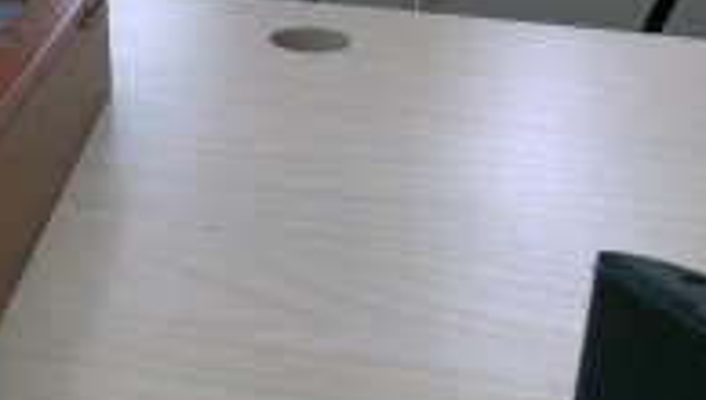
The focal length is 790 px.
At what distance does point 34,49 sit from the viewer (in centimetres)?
26.7

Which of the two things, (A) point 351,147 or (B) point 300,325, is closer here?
(B) point 300,325

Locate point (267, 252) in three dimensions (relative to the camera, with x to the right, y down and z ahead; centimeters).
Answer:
(-3.0, 1.8, 27.5)

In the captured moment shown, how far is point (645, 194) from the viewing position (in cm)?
34.5

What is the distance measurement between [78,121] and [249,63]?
14.0 cm

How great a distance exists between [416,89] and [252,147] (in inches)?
4.56

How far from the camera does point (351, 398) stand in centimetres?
21.7

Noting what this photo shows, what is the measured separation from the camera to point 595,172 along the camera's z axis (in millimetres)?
357

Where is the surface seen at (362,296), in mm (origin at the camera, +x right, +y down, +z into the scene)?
(2, 31, 260)

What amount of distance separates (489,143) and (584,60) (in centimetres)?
14.4

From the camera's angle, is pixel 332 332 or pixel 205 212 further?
pixel 205 212

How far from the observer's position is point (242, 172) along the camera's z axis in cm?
32.7

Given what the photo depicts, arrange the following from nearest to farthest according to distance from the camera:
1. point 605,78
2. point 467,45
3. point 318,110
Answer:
point 318,110
point 605,78
point 467,45

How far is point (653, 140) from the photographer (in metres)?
0.393

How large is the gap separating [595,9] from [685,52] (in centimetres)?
106.8

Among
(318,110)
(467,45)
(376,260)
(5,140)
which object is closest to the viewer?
(5,140)

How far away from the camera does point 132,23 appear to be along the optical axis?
49.0 centimetres

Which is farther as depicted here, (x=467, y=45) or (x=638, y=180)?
(x=467, y=45)

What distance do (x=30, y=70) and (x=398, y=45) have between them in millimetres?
273

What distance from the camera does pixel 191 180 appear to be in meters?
0.318

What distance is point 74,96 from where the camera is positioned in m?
0.316

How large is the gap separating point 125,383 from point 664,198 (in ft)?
0.762

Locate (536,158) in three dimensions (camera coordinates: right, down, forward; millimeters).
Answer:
(78, -18, 366)
